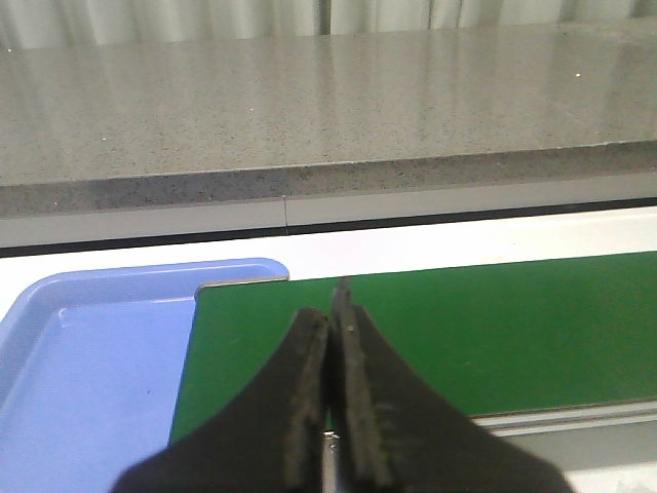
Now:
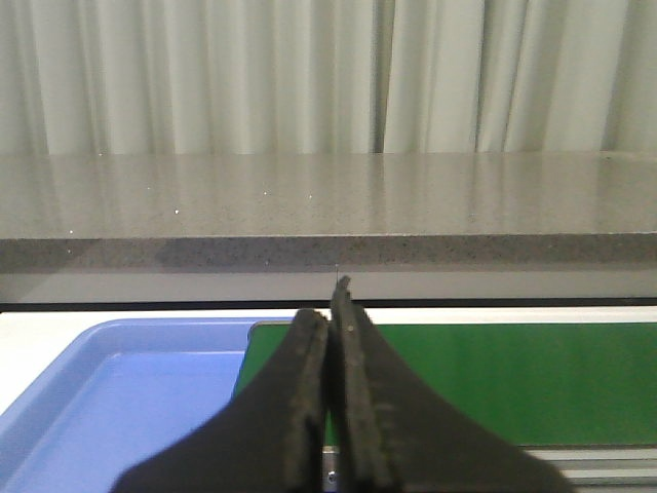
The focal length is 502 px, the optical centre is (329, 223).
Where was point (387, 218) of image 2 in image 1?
[334, 138]
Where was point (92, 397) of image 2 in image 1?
[44, 365]
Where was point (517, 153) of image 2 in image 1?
[473, 30]
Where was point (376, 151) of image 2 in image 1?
[323, 31]
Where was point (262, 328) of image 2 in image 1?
[210, 289]
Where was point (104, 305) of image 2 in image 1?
[42, 249]
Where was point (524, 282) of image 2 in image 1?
[471, 199]
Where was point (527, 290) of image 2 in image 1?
[474, 205]
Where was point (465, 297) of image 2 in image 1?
[414, 216]
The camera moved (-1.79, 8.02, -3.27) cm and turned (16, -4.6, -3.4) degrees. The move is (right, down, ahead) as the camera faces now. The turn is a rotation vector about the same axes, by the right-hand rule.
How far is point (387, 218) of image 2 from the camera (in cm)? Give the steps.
Same point in image 1: (334, 138)
Lens distortion: small
Without the rotation = (334, 138) rotated by (-16, 4.6, 3.4) degrees = (375, 281)
Shift in y = 281 - 218 = 63 px
Pixels from centre = 281 - 223 = 58 px
Depth = (focal length * move down - pixels from centre * move ahead) / shift = (502 * 8.02 - 58 * (-3.27)) / 63 = (4026.04 - (-189.66)) / 63 = 4215.7 / 63 = 66.9 cm
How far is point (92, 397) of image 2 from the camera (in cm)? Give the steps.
Same point in image 1: (44, 365)
Lens distortion: small
Without the rotation = (44, 365) rotated by (-16, 4.6, 3.4) degrees = (52, 505)
Shift in y = 505 - 397 = 108 px
Pixels from centre = 505 - 223 = 282 px
Depth = (focal length * move down - pixels from centre * move ahead) / shift = (502 * 8.02 - 282 * (-3.27)) / 108 = (4026.04 - (-922.14)) / 108 = 4948.18 / 108 = 45.8 cm
